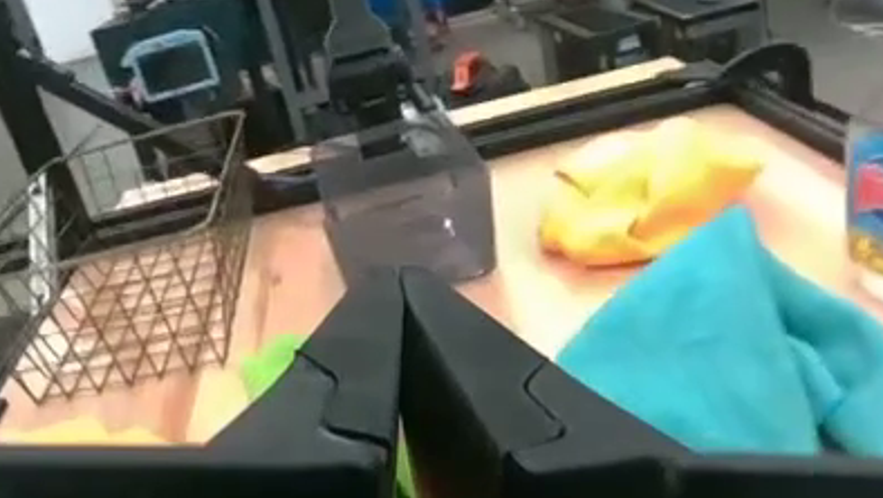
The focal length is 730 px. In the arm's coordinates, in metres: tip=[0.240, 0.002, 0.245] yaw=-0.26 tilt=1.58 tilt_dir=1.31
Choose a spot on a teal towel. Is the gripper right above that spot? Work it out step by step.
Teal towel: at (725, 351)
Where the gripper would land: below the picture
Gap right in the picture ≈ 0.139 m
Gap up in the picture ≈ 0.226 m
Picture right, in the arm's axes = (cos(yaw), sin(yaw)) = (cos(-0.26), sin(-0.26)) = (0.966, -0.257)
Picture up, in the arm's axes = (-sin(yaw), cos(yaw)) = (0.257, 0.966)
Move = gap right × picture right + gap up × picture up = 0.139 × (0.966, -0.257) + 0.226 × (0.257, 0.966) = (0.192, 0.183) m
Goal = tip + move = (0.240, 0.002) + (0.192, 0.183) = (0.432, 0.185) m
Distance to move = √(0.192² + 0.183²) = 0.265 m
Lined up (within 0.02 m)? 0.265 ≥ 0.02, so no
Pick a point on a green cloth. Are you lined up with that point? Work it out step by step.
Green cloth: at (256, 366)
Where the gripper would land: below the picture
Gap right in the picture ≈ -0.104 m
Gap up in the picture ≈ 0.243 m
Picture right, in the arm's axes = (cos(yaw), sin(yaw)) = (cos(-0.26), sin(-0.26)) = (0.966, -0.257)
Picture up, in the arm's axes = (-sin(yaw), cos(yaw)) = (0.257, 0.966)
Move = gap right × picture right + gap up × picture up = -0.104 × (0.966, -0.257) + 0.243 × (0.257, 0.966) = (-0.038, 0.261) m
Goal = tip + move = (0.240, 0.002) + (-0.038, 0.261) = (0.202, 0.263) m
Distance to move = √((-0.038)² + 0.261²) = 0.264 m
Lined up (within 0.02 m)? 0.264 ≥ 0.02, so no
